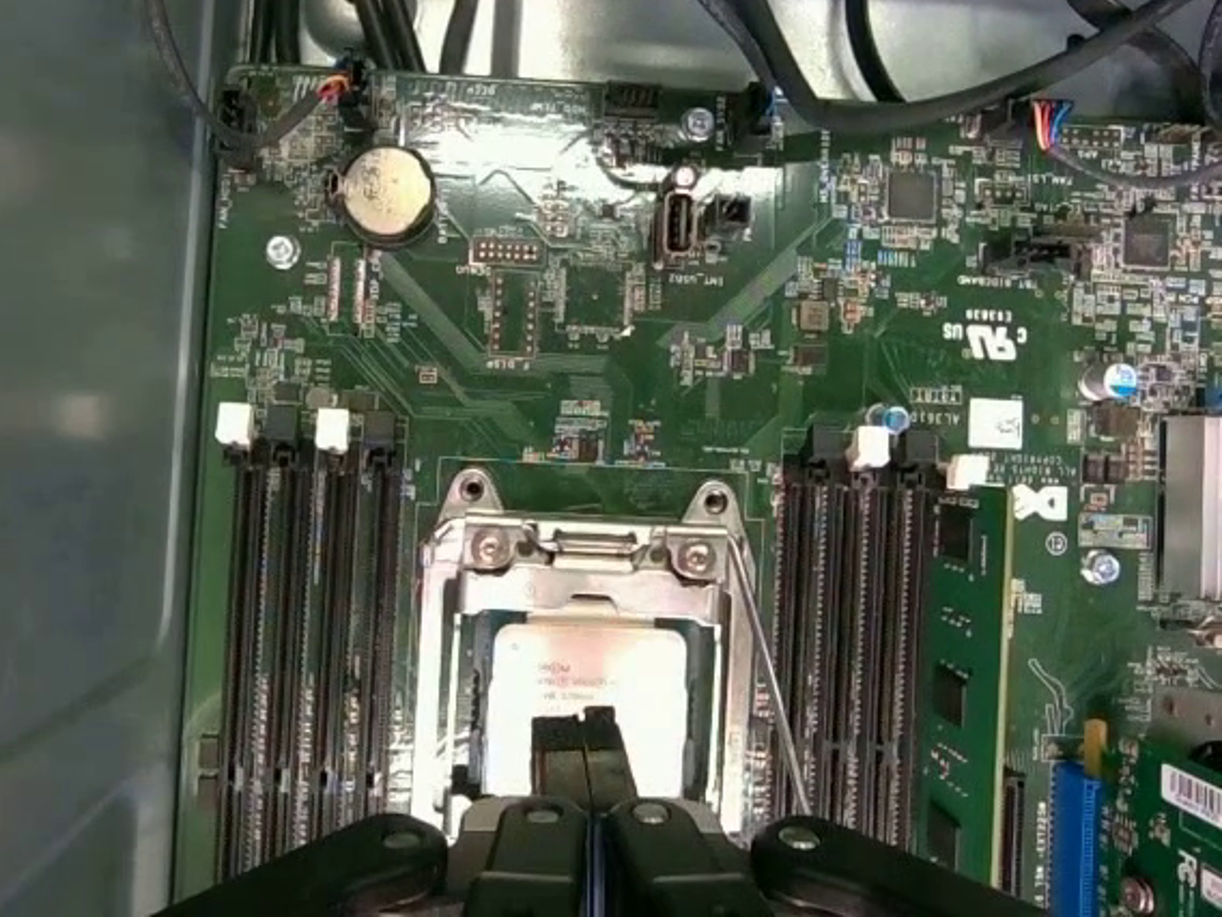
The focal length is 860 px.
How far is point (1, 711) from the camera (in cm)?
12.6
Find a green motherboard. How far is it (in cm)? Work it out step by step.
Location: (928, 347)
Edges: (201, 482), (1161, 501)
Size in the image = √((1161 − 201)² + (501 − 482)²) = 960 px
Real size ≈ 22.4 cm
Distance from the camera = focal length × real size / size in the image = 860 × 22.4 / 960 = 20.1 cm
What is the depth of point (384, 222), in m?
0.191
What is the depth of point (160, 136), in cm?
17.2
